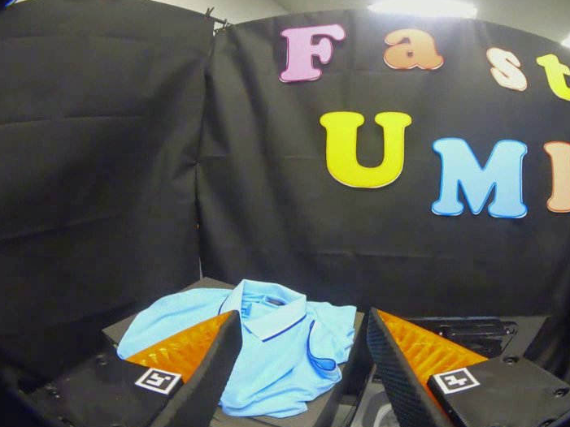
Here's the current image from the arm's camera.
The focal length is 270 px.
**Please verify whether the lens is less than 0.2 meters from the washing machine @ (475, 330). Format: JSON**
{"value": false}

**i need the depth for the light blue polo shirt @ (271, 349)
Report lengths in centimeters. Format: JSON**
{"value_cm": 33.2}

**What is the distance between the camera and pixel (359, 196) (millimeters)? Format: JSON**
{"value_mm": 919}

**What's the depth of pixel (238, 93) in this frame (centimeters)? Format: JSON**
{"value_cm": 92.4}

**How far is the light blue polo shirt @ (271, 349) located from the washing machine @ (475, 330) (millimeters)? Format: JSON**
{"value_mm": 367}

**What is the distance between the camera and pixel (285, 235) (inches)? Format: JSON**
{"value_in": 38.9}

